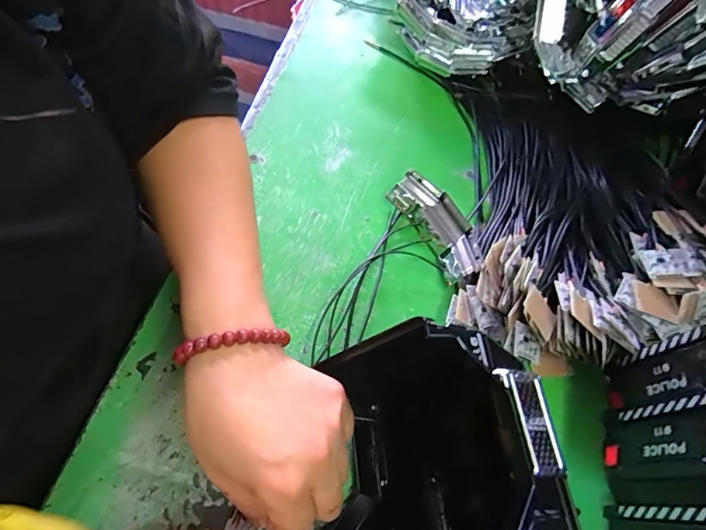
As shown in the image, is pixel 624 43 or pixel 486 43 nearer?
pixel 624 43

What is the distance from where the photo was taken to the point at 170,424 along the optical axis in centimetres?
27.9

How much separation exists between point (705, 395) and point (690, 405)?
0.01 metres

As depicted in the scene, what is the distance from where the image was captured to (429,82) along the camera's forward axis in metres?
0.48

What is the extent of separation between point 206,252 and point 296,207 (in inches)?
5.34

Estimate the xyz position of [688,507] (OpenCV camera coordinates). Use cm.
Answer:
(16.8, 12.3, 24.0)

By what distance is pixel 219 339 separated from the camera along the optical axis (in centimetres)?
22.8

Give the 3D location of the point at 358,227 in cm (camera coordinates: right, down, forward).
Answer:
(0.3, -3.2, 37.8)

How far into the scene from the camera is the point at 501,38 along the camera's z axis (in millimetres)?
456

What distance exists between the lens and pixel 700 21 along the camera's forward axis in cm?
34.1

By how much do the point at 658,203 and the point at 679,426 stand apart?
0.666ft

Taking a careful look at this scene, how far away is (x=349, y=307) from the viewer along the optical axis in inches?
13.46

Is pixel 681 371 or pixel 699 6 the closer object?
pixel 681 371

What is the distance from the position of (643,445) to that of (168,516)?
290 mm

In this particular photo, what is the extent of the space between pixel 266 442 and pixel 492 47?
432mm

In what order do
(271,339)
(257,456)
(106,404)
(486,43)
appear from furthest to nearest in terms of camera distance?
1. (486,43)
2. (106,404)
3. (271,339)
4. (257,456)

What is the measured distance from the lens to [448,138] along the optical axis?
1.468ft

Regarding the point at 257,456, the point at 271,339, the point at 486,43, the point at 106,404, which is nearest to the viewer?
the point at 257,456

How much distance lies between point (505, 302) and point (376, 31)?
351 millimetres

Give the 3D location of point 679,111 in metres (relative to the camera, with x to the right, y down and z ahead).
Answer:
(0.329, -0.156, 0.483)

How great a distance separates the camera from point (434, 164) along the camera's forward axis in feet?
1.40

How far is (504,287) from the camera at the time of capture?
34.5cm

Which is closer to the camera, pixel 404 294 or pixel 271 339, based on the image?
pixel 271 339
